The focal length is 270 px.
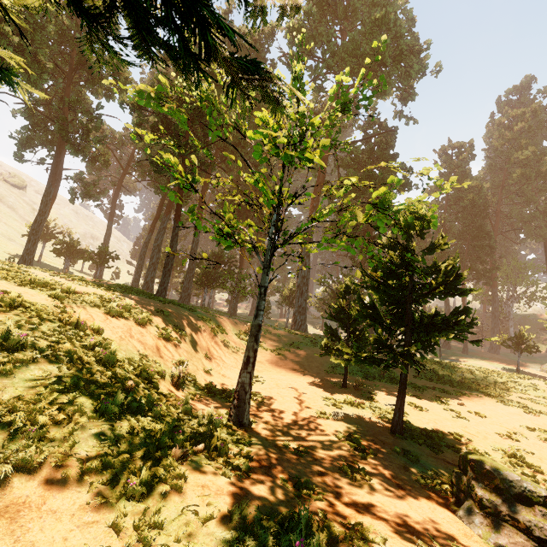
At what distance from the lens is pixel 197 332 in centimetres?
1580

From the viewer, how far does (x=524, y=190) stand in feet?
153

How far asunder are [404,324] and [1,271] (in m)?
16.0

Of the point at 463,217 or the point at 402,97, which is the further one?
the point at 463,217

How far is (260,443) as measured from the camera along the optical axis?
7.58 metres

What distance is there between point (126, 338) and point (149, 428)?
5.67 m

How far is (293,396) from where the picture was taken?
1271 centimetres

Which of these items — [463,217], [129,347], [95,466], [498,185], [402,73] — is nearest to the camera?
[95,466]

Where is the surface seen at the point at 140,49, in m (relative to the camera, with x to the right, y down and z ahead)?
(-1.42, -2.39, 2.93)

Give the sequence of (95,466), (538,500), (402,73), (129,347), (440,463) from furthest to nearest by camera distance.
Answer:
(402,73)
(129,347)
(440,463)
(538,500)
(95,466)

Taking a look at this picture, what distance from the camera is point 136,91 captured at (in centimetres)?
824

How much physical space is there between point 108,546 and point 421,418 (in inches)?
500

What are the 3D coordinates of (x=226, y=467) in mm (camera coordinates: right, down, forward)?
(-996, 4064, 5742)

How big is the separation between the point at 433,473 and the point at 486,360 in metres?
38.7

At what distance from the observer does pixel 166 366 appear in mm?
11102

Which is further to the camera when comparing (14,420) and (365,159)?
(365,159)

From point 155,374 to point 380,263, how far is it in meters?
8.65

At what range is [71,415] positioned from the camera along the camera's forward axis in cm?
509

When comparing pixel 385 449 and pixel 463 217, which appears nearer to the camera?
pixel 385 449

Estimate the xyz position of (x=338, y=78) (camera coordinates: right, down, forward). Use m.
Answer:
(2.02, -6.02, 8.43)

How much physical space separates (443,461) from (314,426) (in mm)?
4082

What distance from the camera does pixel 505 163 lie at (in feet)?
159

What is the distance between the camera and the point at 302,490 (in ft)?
18.6
